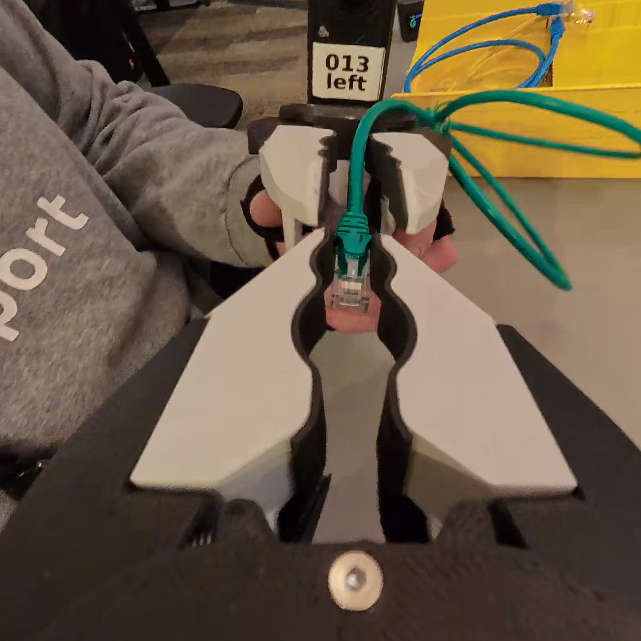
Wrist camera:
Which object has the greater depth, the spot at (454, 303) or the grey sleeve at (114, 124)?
The grey sleeve at (114, 124).
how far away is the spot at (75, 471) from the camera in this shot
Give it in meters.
Approx. 0.071 m.
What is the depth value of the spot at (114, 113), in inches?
Approx. 14.8 in.
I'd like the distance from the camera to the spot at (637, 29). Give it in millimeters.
Approx. 417 mm.
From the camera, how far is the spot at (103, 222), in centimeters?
Approx. 30.7 cm.
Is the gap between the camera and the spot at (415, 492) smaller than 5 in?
Yes.
